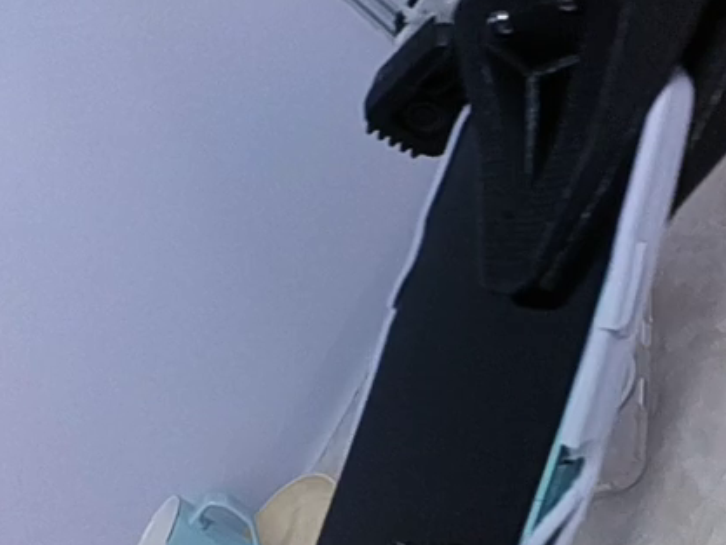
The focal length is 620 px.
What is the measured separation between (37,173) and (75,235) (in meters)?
0.074

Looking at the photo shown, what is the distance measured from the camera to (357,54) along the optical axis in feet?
2.416

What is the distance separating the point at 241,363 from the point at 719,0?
0.558m

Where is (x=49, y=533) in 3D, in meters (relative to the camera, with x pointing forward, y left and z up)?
(0.489, 0.295, -0.241)

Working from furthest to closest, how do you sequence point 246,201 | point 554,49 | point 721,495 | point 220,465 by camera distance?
1. point 246,201
2. point 220,465
3. point 721,495
4. point 554,49

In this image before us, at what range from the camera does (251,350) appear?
614 mm

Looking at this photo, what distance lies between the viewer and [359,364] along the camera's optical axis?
2.186 feet

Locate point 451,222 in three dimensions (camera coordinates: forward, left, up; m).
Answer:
(0.156, -0.023, 0.013)

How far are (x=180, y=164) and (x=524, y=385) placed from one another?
0.562 metres

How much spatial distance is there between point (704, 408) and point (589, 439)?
0.217 metres

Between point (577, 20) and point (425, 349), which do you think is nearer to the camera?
point (577, 20)

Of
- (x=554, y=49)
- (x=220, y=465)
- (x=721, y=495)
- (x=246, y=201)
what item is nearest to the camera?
(x=554, y=49)

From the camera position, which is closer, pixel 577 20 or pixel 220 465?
pixel 577 20

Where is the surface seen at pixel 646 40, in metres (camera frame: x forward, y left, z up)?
(0.101, -0.052, 0.043)

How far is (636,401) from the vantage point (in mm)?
309

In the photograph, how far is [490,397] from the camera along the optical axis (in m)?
0.119

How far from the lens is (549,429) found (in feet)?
0.333

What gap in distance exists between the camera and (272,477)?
1.966 feet

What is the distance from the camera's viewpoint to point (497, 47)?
0.138m

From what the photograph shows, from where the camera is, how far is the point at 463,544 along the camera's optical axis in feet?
0.356

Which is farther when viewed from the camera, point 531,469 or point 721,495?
point 721,495

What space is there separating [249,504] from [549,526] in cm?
54.2

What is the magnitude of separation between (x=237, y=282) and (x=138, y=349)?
0.122 meters
